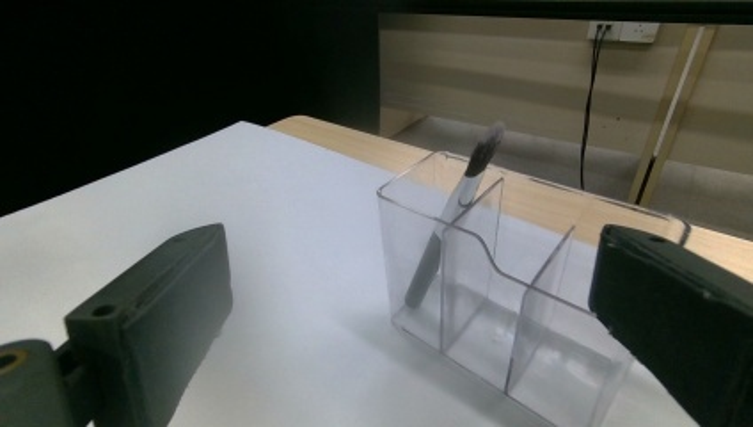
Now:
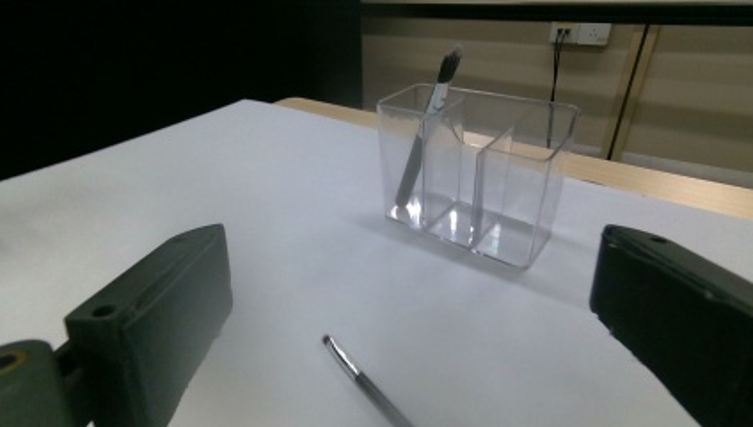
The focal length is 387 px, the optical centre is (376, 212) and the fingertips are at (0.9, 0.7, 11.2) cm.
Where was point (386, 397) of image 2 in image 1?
out of view
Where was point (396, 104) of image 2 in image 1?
[407, 186]
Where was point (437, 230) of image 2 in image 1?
[460, 353]
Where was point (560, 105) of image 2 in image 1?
[643, 211]
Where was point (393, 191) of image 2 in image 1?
[401, 296]
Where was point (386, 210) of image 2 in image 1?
[392, 314]
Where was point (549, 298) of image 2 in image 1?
out of view
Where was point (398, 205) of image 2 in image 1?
[409, 305]
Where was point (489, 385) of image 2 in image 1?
out of view
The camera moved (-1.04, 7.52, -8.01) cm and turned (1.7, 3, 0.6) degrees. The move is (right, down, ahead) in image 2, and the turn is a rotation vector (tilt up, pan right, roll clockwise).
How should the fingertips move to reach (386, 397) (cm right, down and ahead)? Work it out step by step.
In image 1: out of view, so can't triangulate
Depth by eye ≈ 19.6 cm
Right of the camera = (x - centre x) × depth / focal length = (386 - 376) × 19.6 / 387 = 0.5 cm
Down from the camera = (y - centre y) × depth / focal length = (397 - 212) × 19.6 / 387 = 9.4 cm
From the fingertips = (right, down, depth) - fingertips = (0.5, 9.4, 19.6) - (0.9, 0.7, 11.2) = (-0.4, 8.7, 8.4) cm
Would closing now pinch that exact spot? no
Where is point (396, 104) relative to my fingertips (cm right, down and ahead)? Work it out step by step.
In image 1: (407, 186)
Lens distortion: small
With the camera's turn undone = (407, 186) rotated by (-1.7, -3, -0.6) degrees = (386, 197)
Parallax in y = 197 - 104 = 93 px
Pixels from centre = 197 - 212 = -15 px
Depth = (focal length × move down - pixels from centre × move ahead) / parallax = (387 × 7.52 - (-15) × (-8.01)) / 93 = (2910.24 - 120.15) / 93 = 2790.09 / 93 = 30.0 cm
Right of the camera = (x - centre x) × depth / focal length = (396 - 376) × 30.0 / 387 = 1.6 cm
Down from the camera = (y - centre y) × depth / focal length = (104 - 212) × 30.0 / 387 = -8.4 cm
From the fingertips = (right, down, depth) - fingertips = (1.6, -8.4, 30.0) - (0.9, 0.7, 11.2) = (0.7, -9.1, 18.8) cm
Would closing now pinch that exact spot? no
